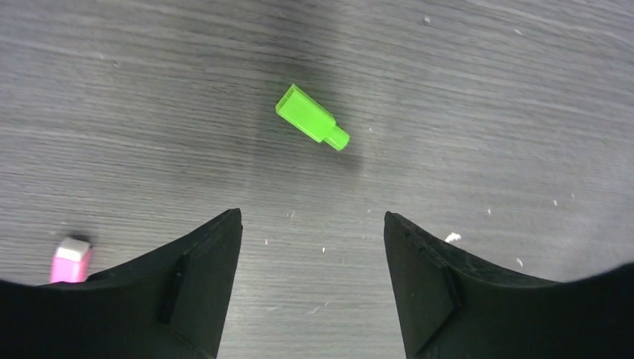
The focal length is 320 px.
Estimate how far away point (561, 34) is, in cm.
14.8
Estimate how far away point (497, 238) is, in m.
0.212
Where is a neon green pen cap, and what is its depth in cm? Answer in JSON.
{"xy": [297, 108], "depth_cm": 13.6}
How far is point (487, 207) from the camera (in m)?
0.196
